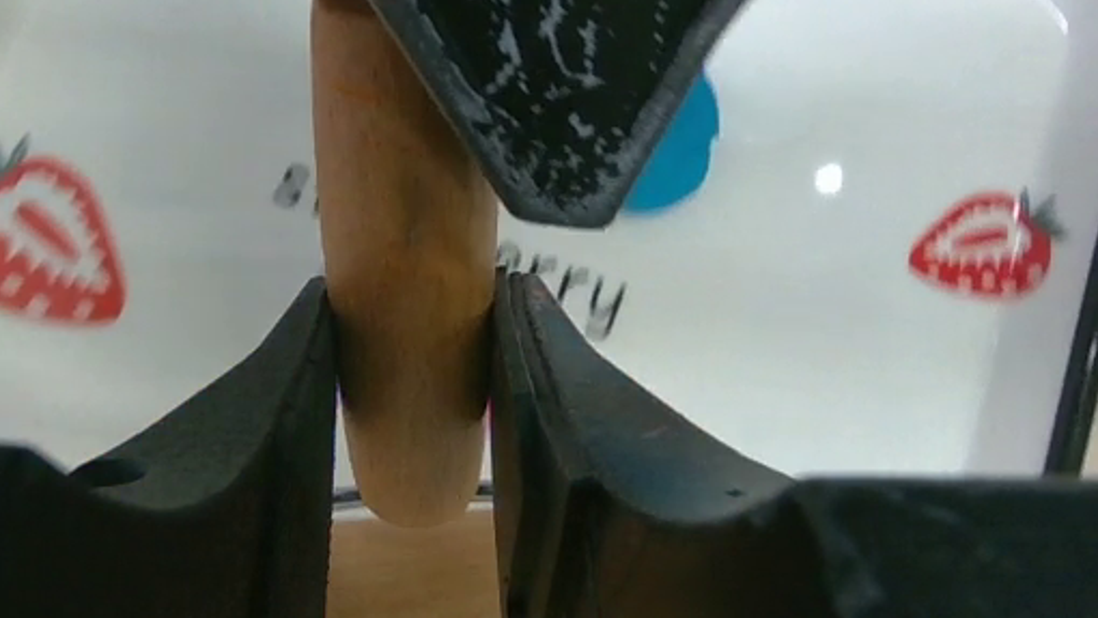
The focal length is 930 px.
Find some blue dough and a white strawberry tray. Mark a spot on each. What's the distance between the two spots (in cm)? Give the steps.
Blue dough: pixel (677, 166), depth ≈ 27.6 cm
White strawberry tray: pixel (847, 283), depth ≈ 26.9 cm
Difference across the image ≈ 5.9 cm
Depth difference = 27.6 − 26.9 = 0.7 cm
Distance = √(difference across the image² + depth difference²) = √(5.9² + 0.7²) = 5.9 cm
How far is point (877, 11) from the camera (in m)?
0.29
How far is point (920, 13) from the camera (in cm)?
28.6
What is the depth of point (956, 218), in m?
0.27
